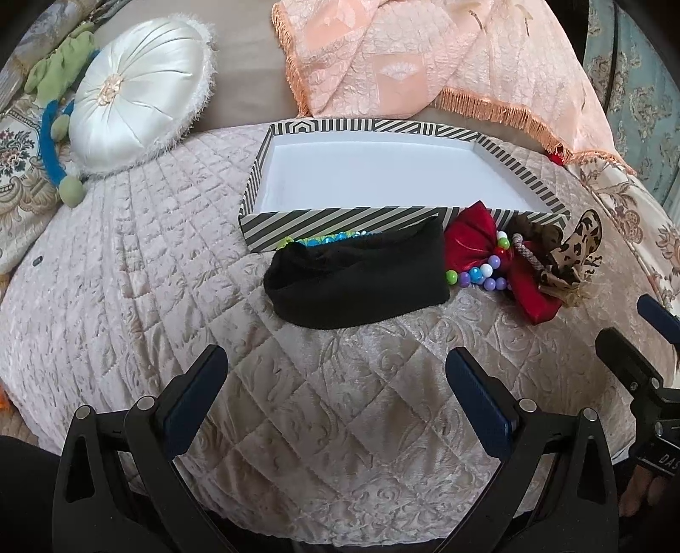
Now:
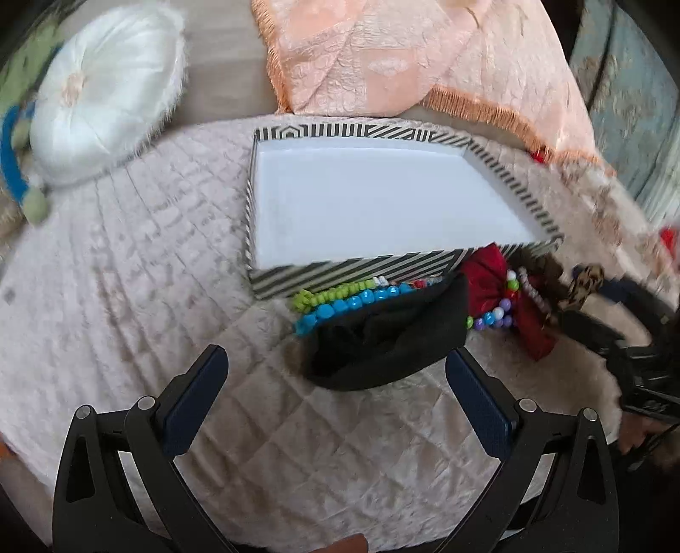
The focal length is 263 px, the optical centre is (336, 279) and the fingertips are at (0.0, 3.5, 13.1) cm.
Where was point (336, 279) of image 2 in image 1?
[319, 231]
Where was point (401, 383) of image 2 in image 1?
[373, 329]
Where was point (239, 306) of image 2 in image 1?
[232, 256]
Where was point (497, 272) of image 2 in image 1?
[486, 232]
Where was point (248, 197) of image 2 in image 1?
[252, 169]
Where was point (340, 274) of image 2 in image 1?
[322, 225]
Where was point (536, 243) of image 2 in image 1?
[534, 213]
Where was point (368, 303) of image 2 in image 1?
[339, 240]
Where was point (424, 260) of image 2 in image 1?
[406, 217]
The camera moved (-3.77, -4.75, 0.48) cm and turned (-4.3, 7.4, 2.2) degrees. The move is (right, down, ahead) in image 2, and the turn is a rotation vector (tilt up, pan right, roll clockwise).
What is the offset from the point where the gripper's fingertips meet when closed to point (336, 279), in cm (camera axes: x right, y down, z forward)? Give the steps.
Same point in image 1: (319, 231)
Lens distortion: small
Without the rotation = (319, 231) rotated by (4.3, -7.4, -2.2) degrees = (282, 211)
Shift in y = 211 - 279 = -68 px
Pixels from centre = 211 - 279 = -68 px
Depth = (focal length * move down - pixels from centre * move ahead) / shift = (263 * (-4.75) - (-68) * 0.48) / (-68) = (-1249.25 - (-32.64)) / (-68) = -1216.61 / (-68) = 17.9 cm
Right of the camera = (x - centre x) * depth / focal length = (336 - 336) * 17.9 / 263 = 0.0 cm
Down from the camera = (y - centre y) * depth / focal length = (279 - 279) * 17.9 / 263 = 0.0 cm
From the fingertips = (right, down, depth) - fingertips = (0.0, 0.0, 17.9) - (0.0, 3.5, 13.1) = (0.0, -3.5, 4.8) cm
Between the fingers? no
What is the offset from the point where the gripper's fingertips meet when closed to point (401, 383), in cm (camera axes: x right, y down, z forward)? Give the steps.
Same point in image 1: (373, 329)
Lens distortion: too large to triangulate
Depth: about 15.4 cm
Right of the camera: about 4.1 cm
Down from the camera: about 6.6 cm
From the fingertips = (right, down, depth) - fingertips = (4.1, 6.6, 15.4) - (0.0, 3.5, 13.1) = (4.1, 3.1, 2.3) cm
Between the fingers? no
